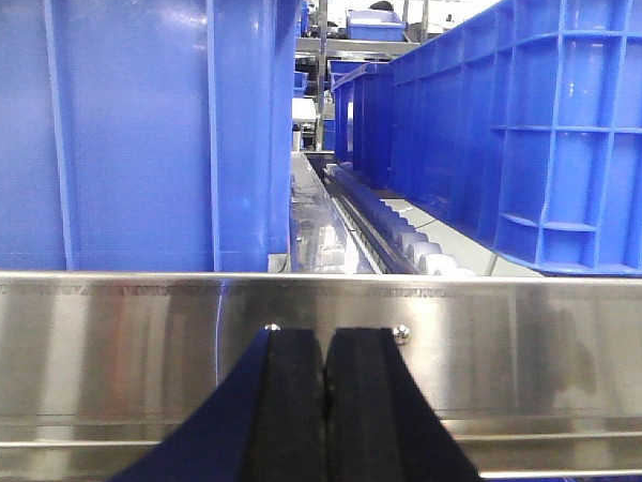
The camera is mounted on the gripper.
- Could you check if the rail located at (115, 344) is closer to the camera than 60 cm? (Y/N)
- Y
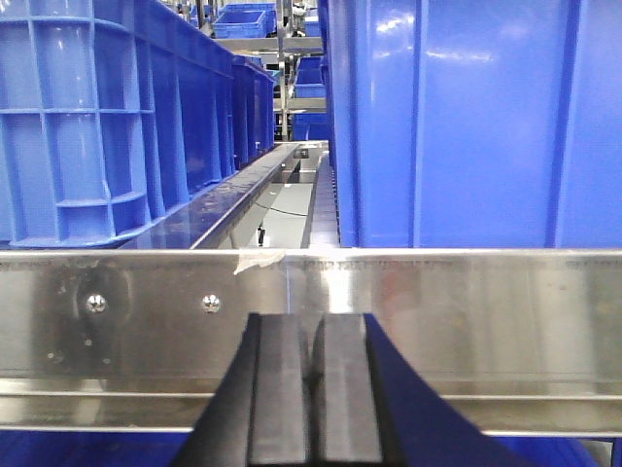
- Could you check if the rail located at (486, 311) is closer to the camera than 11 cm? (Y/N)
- N
